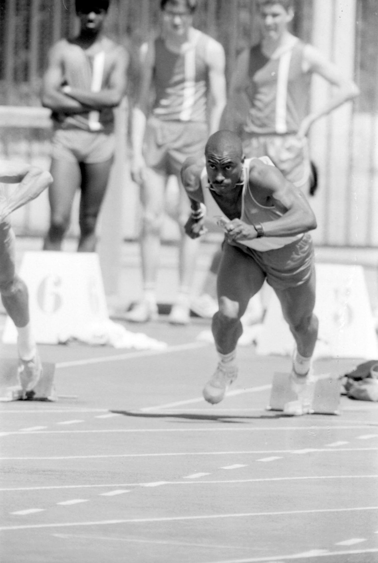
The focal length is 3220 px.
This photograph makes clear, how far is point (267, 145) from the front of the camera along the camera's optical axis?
24797 mm

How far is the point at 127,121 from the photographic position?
3061 cm

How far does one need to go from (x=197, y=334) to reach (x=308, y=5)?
8110mm

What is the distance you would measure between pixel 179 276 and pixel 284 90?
2312 mm

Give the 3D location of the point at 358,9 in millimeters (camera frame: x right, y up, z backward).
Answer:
(1728, 2776, -32844)

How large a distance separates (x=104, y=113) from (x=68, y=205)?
0.86 m

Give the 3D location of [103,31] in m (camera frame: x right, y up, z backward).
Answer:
(-0.87, 2.55, -32.87)

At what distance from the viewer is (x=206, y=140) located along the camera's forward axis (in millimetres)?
25406

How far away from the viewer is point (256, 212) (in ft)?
56.7

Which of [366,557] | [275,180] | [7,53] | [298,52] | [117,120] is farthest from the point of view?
[7,53]

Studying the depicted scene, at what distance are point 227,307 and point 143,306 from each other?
9144mm

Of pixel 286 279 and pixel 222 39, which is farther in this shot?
pixel 222 39

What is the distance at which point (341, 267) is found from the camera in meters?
23.6

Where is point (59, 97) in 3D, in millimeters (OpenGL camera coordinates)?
(-1017, 1447, -25328)

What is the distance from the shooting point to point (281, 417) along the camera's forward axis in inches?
706

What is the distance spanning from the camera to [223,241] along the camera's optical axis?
60.6ft

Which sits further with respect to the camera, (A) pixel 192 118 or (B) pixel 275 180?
(A) pixel 192 118

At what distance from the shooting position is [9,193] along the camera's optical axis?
118ft

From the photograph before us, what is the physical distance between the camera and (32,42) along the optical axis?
34.5m

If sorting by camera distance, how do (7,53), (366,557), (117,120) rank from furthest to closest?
(7,53) → (117,120) → (366,557)

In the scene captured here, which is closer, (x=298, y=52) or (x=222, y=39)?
(x=298, y=52)

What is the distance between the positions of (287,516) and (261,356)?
11249mm

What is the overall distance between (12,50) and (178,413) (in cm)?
1707
